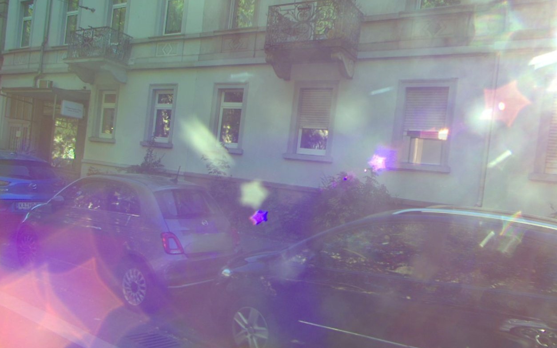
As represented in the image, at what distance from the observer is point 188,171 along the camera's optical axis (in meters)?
13.9

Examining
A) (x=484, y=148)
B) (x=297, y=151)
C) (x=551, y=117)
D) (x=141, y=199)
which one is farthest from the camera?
(x=297, y=151)

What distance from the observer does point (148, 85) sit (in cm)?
1522

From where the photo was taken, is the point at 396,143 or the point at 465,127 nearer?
the point at 465,127

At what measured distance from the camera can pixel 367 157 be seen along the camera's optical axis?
10.6 m

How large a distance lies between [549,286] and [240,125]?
12983mm

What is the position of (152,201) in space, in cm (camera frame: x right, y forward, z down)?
(-149, 528, 32)

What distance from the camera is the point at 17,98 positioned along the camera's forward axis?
20.1m

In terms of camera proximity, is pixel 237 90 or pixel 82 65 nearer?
pixel 237 90

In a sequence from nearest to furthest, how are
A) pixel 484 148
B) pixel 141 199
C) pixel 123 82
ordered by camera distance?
pixel 141 199, pixel 484 148, pixel 123 82

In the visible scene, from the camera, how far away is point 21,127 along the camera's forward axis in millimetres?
19888

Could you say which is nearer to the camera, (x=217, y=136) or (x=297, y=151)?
(x=297, y=151)

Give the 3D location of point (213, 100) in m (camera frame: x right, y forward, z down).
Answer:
(-1.93, 13.50, -2.14)

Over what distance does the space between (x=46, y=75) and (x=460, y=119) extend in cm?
1654

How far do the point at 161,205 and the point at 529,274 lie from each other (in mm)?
3978

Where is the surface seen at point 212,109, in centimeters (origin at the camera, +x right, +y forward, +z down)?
(-198, 1348, -185)

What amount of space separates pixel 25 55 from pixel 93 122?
547cm

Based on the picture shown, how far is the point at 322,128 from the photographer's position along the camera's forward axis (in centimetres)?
1148

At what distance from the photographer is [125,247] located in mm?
5222

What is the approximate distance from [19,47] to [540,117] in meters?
20.6

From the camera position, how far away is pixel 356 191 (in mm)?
9535

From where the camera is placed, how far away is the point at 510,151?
8.65 m

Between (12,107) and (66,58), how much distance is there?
4501 millimetres
